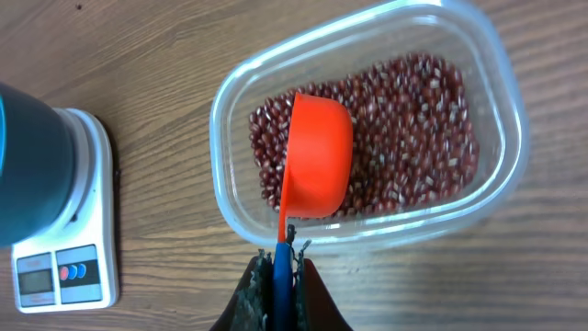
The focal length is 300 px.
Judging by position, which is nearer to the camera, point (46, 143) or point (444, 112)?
point (444, 112)

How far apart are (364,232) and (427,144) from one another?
6.5cm

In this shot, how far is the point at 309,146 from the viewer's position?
129 millimetres

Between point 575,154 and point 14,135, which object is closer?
point 575,154

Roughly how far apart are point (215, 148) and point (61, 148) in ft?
0.633

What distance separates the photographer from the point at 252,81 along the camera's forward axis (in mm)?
189

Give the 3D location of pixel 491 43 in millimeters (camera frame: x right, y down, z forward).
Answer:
(89, -54, 131)

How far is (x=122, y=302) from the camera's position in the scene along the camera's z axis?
0.298 meters

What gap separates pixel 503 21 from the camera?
198 millimetres

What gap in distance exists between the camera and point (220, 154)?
0.600 ft

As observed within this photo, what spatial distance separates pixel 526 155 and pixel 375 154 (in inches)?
3.34

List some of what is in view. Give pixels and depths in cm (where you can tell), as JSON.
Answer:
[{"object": "beans", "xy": [414, 138], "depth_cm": 18.3}, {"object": "scale", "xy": [63, 240], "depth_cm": 31.3}, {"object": "orange scoop", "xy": [316, 153], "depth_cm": 12.9}, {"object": "clear tub", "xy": [368, 124]}]

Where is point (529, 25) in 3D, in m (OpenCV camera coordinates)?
(0.155, -0.090, 0.192)

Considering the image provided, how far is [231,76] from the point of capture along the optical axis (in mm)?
185

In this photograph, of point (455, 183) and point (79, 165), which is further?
point (79, 165)

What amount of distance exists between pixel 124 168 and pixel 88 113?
0.268 feet

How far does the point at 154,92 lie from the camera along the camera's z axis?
1.068ft

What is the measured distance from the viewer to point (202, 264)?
0.266 m
